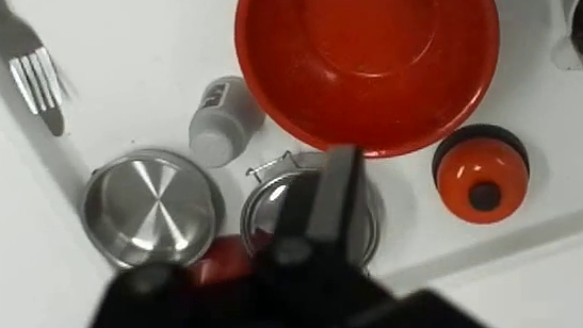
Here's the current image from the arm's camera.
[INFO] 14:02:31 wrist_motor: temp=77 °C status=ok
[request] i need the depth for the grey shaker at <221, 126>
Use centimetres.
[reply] 53.8 centimeters
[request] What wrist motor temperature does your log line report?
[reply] The log reports a wrist motor temperature of 77 °C.
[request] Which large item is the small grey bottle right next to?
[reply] the big red bowl
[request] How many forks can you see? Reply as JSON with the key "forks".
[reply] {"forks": 1}
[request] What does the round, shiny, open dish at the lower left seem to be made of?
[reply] shiny metal, likely steel
